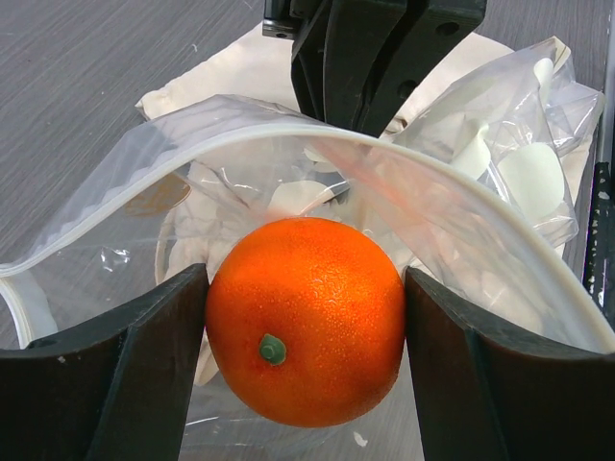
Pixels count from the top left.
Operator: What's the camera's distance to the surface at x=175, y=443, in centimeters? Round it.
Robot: About 11 cm.
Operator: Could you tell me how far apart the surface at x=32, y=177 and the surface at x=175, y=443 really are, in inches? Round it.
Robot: About 11 in.
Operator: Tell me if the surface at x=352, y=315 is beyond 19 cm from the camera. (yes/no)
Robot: No.
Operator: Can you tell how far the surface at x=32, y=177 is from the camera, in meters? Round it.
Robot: About 0.30 m.
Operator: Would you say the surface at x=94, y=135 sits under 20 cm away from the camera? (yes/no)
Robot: No.
